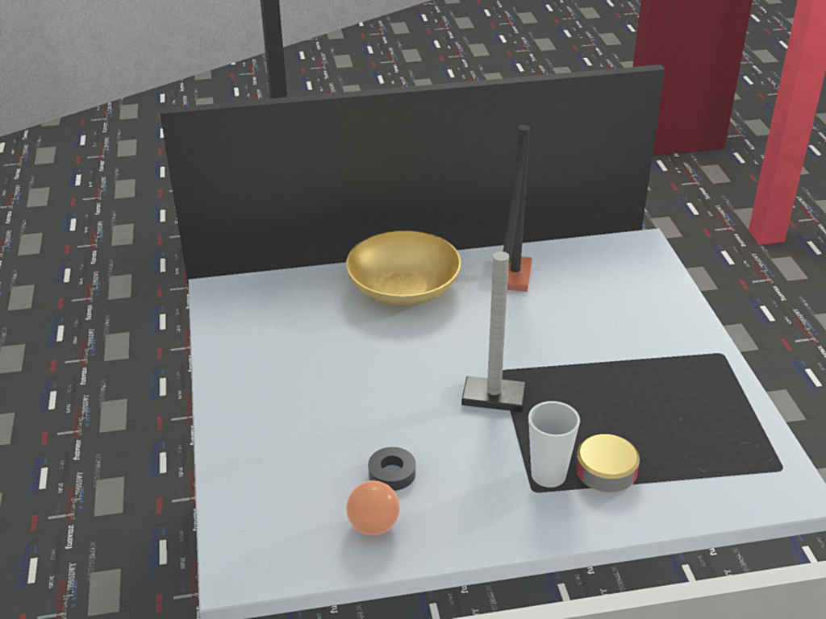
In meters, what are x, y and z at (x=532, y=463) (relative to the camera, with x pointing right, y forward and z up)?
(0.164, 1.504, -0.211)

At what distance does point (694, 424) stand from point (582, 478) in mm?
213

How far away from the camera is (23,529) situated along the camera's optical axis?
88.56 inches

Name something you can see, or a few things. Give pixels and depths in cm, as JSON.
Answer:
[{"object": "can", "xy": [607, 463], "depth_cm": 150.0}, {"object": "ball", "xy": [373, 508], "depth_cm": 140.4}]

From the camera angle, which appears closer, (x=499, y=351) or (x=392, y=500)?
(x=392, y=500)

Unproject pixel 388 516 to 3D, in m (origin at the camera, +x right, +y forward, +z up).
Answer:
(-0.032, 1.411, -0.265)

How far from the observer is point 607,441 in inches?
60.35

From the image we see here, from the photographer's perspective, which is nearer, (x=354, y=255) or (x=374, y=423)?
(x=374, y=423)

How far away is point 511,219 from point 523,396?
0.266 metres

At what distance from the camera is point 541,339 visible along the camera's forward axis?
5.801 feet

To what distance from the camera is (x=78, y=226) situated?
3147 mm

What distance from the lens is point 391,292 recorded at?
1864 mm

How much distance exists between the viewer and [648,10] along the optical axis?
3145 mm

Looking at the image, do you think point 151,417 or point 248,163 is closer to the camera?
point 248,163

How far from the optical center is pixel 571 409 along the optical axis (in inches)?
58.28

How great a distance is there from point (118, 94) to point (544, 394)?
2575 millimetres

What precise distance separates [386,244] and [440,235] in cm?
17.5

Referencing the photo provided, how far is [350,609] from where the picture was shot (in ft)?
6.849
